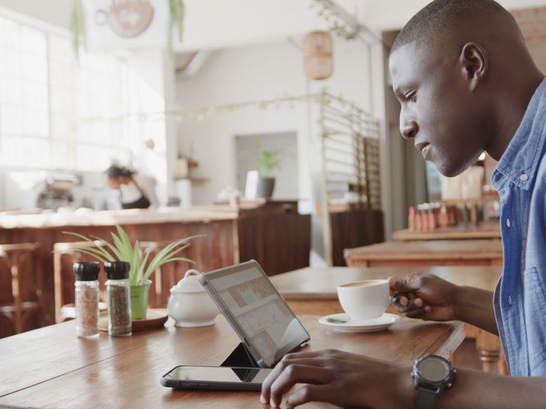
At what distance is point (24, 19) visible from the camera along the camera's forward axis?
7.92 metres

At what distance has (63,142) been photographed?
28.8 ft

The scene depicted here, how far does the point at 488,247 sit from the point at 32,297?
161 inches

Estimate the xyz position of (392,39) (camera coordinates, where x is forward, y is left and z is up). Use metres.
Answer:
(10.45, -1.84, 2.55)

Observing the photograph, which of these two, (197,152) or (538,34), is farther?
(197,152)

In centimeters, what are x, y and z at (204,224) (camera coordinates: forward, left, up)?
(549, 56, -16)

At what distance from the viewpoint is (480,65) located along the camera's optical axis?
1037 mm

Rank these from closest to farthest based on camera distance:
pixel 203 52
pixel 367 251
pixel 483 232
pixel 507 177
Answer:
pixel 507 177 < pixel 367 251 < pixel 483 232 < pixel 203 52

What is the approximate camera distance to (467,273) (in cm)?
241

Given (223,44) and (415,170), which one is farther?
(415,170)

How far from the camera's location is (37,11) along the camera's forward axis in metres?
8.02

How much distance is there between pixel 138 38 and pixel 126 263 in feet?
14.1

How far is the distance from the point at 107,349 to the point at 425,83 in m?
0.82

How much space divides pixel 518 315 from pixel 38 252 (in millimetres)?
5476

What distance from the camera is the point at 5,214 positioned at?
238 inches

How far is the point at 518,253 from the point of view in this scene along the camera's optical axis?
3.35ft

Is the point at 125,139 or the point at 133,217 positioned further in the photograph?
the point at 125,139

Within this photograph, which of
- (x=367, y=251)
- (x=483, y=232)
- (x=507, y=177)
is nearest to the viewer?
(x=507, y=177)

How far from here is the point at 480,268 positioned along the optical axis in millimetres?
2613

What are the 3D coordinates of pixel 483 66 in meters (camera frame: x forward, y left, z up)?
(1.04, -0.32, 0.21)

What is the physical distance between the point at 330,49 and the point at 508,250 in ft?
21.5

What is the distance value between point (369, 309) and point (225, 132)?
10067mm

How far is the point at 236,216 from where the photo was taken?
17.4 ft
